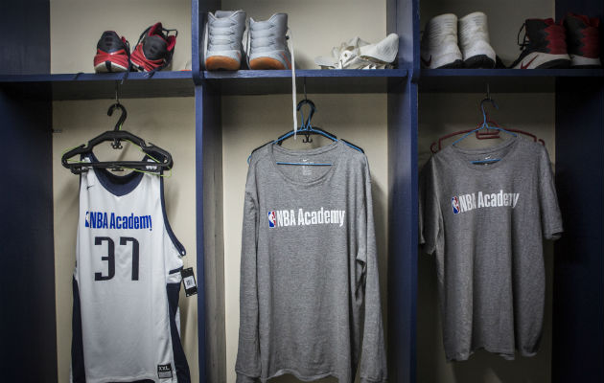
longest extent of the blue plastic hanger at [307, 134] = 0.41m.
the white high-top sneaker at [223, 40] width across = 0.13m.
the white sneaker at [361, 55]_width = 0.11m.
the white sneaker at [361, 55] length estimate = 0.29m.
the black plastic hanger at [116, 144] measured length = 0.40m.
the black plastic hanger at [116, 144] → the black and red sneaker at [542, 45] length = 1.59m.
